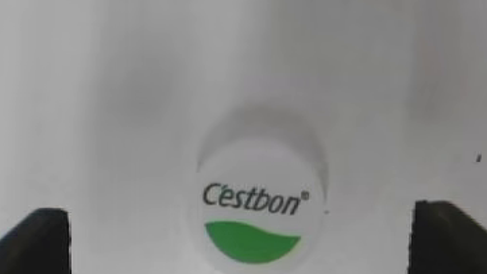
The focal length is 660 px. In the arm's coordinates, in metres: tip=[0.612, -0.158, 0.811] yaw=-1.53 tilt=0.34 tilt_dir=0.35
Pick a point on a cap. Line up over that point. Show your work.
Cap: pixel (261, 208)
Spot straight below the gripper: (246, 234)
Gap right in the picture ≈ 0.003 m
Gap up in the picture ≈ 0.006 m
Picture right, in the arm's axes = (cos(yaw), sin(yaw)) = (cos(-1.53), sin(-1.53)) = (0.041, -0.999)
Picture up, in the arm's axes = (-sin(yaw), cos(yaw)) = (0.999, 0.041)
Move = gap right × picture right + gap up × picture up = 0.003 × (0.041, -0.999) + 0.006 × (0.999, 0.041) = (0.006, -0.003) m
Goal = tip + move = (0.612, -0.158) + (0.006, -0.003) = (0.618, -0.161) m
Distance to move = √(0.006² + (-0.003)²) = 0.007 m
Lined up to begin with (within 0.02 m)? 0.007 < 0.02, so yes
